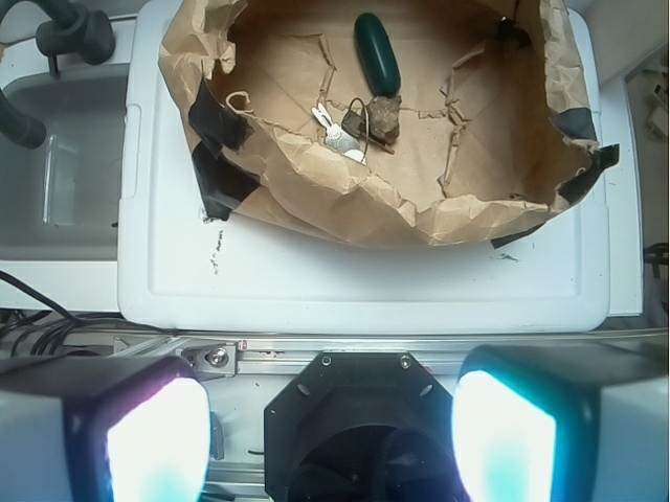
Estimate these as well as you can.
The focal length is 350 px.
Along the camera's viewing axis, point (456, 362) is 0.281 m out.
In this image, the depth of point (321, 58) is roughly 0.292 m.
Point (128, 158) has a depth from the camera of 0.291 m.
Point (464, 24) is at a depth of 0.286 m.
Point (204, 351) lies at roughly 0.284 m from the camera.
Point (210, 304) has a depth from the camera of 0.283 m.
